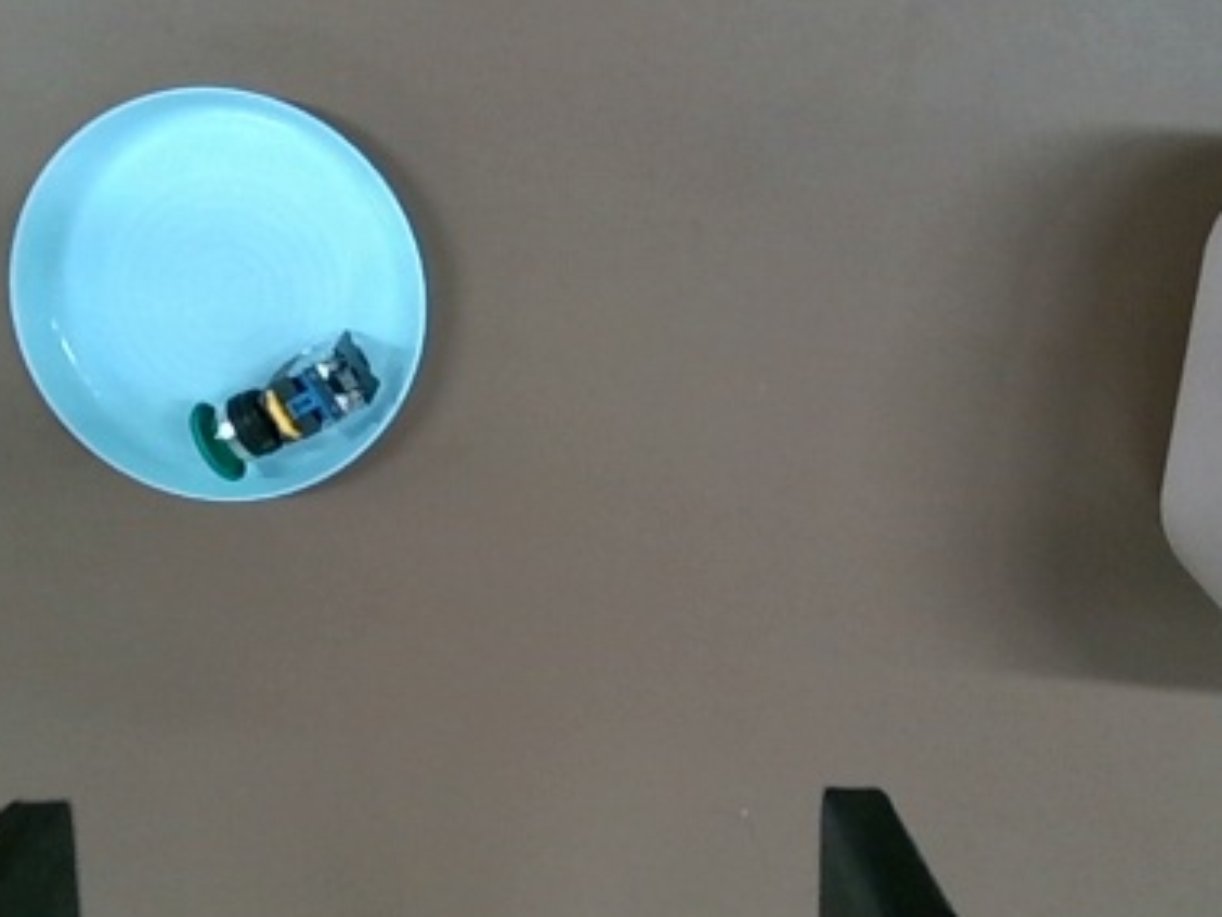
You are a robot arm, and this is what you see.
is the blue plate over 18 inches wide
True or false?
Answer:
false
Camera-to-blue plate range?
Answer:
As far as I can tell, the blue plate is 22.0 inches from the camera.
